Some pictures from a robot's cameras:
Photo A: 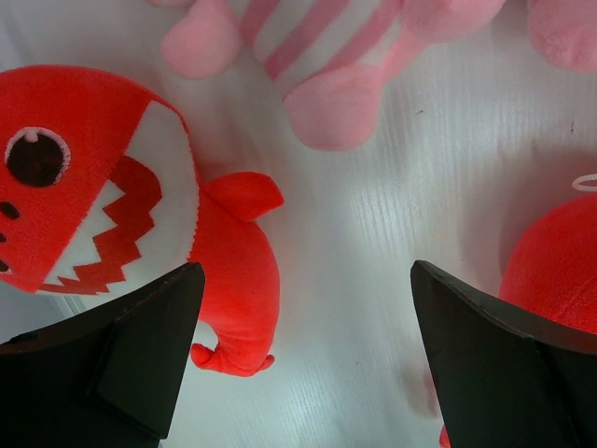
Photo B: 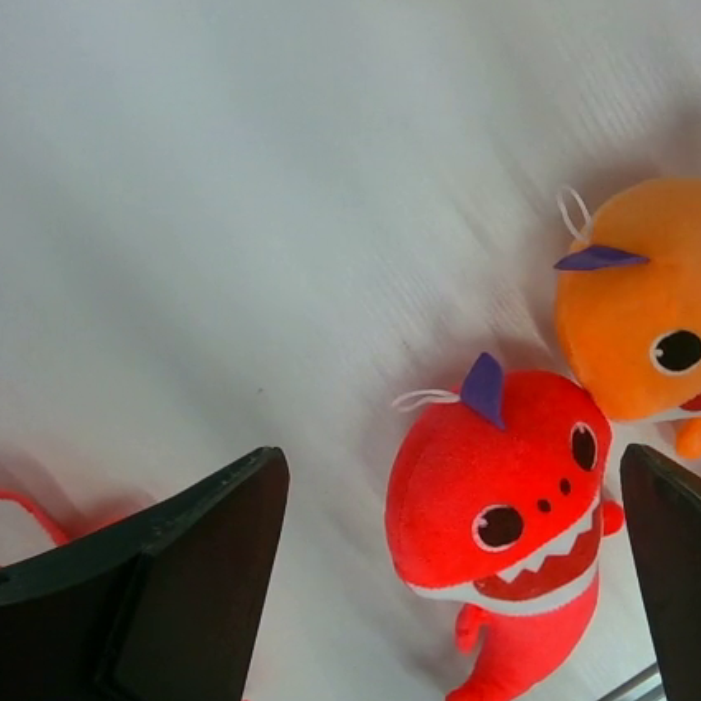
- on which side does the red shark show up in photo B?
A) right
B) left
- A
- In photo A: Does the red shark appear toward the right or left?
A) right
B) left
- B
